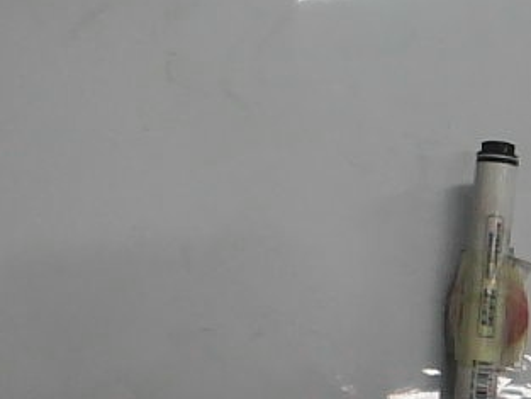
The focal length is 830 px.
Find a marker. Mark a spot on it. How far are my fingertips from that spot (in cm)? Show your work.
Where the fingertips would meet: at (269, 387), depth ≈ 11.6 cm
Marker: at (487, 306), depth ≈ 30.4 cm
Ahead = object depth − fingertip depth = 30.4 − 11.6 = 18.8 cm
Right of the fingertips ≈ 7.8 cm
Down from the fingertips ≈ 2.4 cm
Distance = √(ahead² + right² + down²) = √(18.8² + 7.8² + 2.4²) = 20.5 cm
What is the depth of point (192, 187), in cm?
34.1
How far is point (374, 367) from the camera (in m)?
0.327
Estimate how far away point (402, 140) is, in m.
0.344
